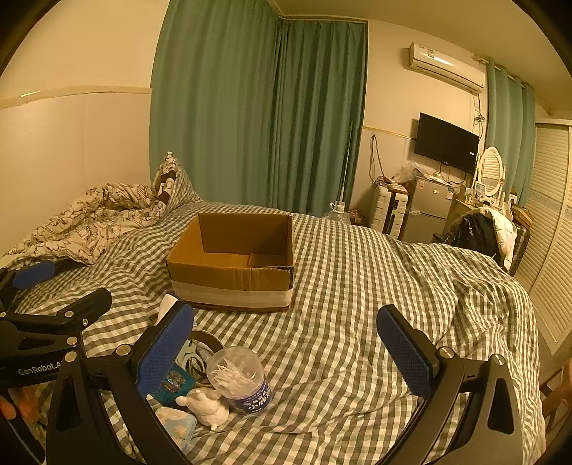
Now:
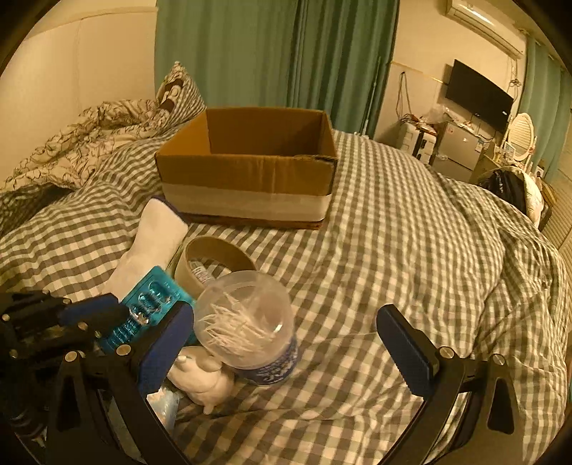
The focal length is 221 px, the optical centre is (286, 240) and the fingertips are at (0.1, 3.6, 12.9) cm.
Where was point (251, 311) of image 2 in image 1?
[240, 369]
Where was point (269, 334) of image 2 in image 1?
[250, 380]
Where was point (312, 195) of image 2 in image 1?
[279, 291]
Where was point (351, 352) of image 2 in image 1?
[305, 392]
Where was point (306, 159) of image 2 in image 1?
[271, 269]
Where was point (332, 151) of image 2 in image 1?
[291, 256]
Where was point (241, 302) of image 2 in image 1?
[233, 363]
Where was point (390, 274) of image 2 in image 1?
[339, 340]
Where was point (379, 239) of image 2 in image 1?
[332, 316]
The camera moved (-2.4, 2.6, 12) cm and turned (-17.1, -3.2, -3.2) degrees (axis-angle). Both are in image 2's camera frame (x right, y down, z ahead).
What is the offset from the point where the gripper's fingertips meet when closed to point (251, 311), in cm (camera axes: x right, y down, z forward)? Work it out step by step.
Match in image 1: (240, 369)
Lens distortion: too large to triangulate
Estimated depth ≈ 12.7 cm
Right of the camera ≈ -2.1 cm
Down from the camera ≈ 4.3 cm
From the fingertips = (right, down, depth) - fingertips = (-2.1, 4.3, 12.7) - (0.1, 3.6, 12.9) = (-2.2, 0.7, -0.2) cm
If I closed now, would that point be between the fingertips? maybe
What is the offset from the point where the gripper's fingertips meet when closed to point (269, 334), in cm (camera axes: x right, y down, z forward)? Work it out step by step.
Match in image 1: (250, 380)
Lens distortion: too large to triangulate
Estimated depth ≈ 12.2 cm
Right of the camera ≈ -1.0 cm
Down from the camera ≈ 5.6 cm
From the fingertips = (right, down, depth) - fingertips = (-1.0, 5.6, 12.2) - (0.1, 3.6, 12.9) = (-1.1, 2.0, -0.7) cm
If I closed now, would that point be between the fingertips? maybe
